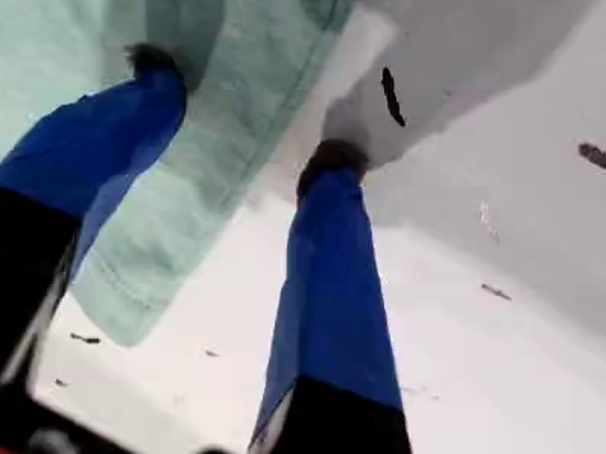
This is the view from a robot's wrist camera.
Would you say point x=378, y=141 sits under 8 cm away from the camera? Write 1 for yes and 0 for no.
0
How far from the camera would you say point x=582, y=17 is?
12.5 cm
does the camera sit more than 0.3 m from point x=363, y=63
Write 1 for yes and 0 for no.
0
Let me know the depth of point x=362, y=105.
15.3 cm
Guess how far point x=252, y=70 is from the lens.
16.0 cm
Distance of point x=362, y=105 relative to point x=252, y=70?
2.5 cm
